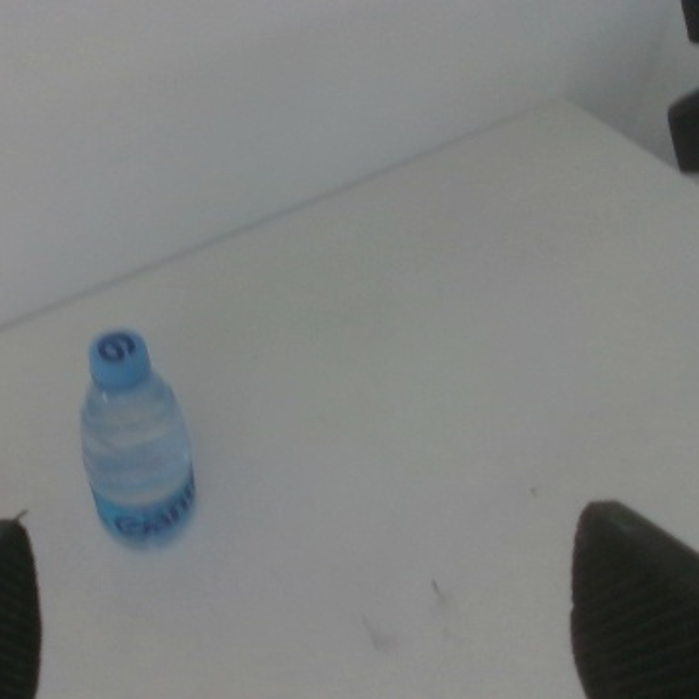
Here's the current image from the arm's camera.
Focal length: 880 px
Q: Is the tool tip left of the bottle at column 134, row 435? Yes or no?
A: no
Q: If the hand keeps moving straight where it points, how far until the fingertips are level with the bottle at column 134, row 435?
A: That'd be 32.5 centimeters.
